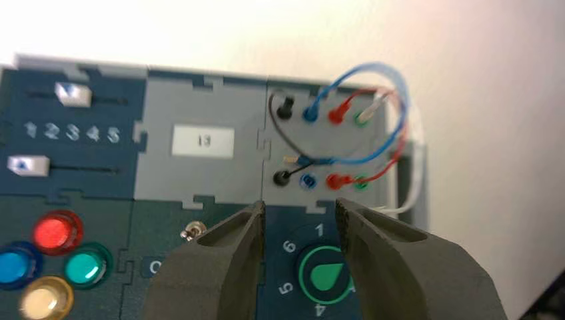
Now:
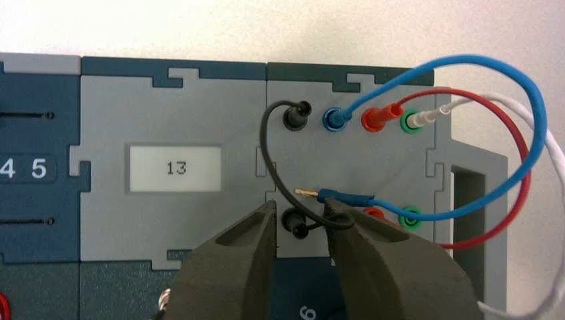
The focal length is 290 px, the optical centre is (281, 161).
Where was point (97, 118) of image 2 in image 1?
[155, 105]
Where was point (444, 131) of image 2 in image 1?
[381, 125]
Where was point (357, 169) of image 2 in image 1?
[325, 148]
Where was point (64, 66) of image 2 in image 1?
[137, 72]
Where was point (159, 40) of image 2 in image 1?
[188, 66]
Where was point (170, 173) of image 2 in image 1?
[200, 144]
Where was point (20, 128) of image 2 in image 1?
[104, 109]
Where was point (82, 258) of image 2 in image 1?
[134, 197]
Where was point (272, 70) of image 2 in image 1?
[270, 82]
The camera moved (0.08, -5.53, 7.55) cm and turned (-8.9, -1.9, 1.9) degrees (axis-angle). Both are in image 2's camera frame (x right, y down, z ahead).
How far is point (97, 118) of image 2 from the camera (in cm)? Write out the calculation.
Match in image 1: (155, 105)
Lens distortion: small
With the camera's turn undone = (155, 105) rotated by (8.9, 1.9, -1.9) degrees = (159, 62)
Shift in x = 159 - 97 = 62 px
Pixels from centre = 159 - 281 = -122 px
Depth = (focal length × move right - pixels from centre × move ahead) / shift = (290 × 0.08 - (-122) × 7.55) / 62 = (23.2 - (-921.1)) / 62 = 944.3 / 62 = 15.2 cm
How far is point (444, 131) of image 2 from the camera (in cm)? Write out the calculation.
Match in image 1: (381, 125)
Lens distortion: small
With the camera's turn undone = (381, 125) rotated by (8.9, 1.9, -1.9) degrees = (393, 74)
Shift in y = 74 - 131 = -57 px
Pixels from centre = 74 - 161 = -87 px
Depth = (focal length × move down - pixels from centre × move ahead) / shift = (290 × (-5.53) - (-87) × 7.55) / (-57) = (-1603.7 - (-656.85)) / (-57) = -946.85 / (-57) = 16.6 cm
